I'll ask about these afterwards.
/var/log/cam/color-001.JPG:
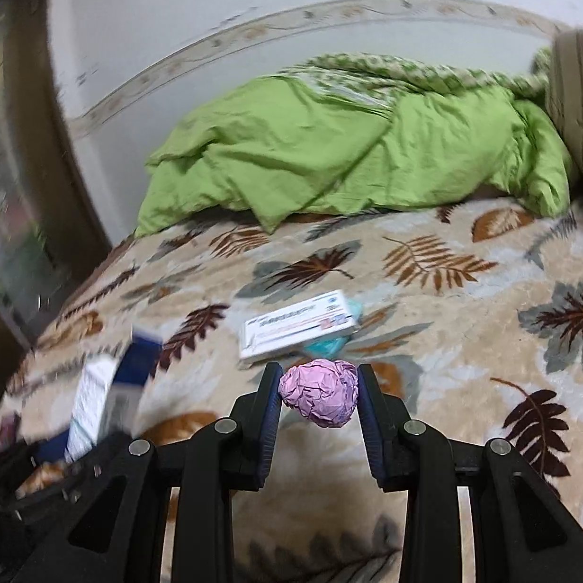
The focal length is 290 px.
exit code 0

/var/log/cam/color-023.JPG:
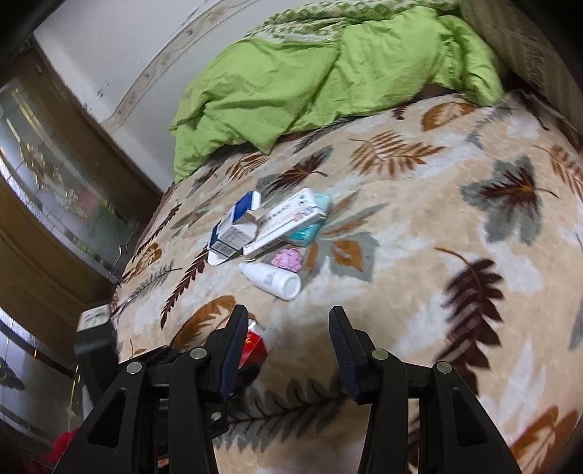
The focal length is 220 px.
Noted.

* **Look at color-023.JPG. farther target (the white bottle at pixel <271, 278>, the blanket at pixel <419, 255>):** The white bottle.
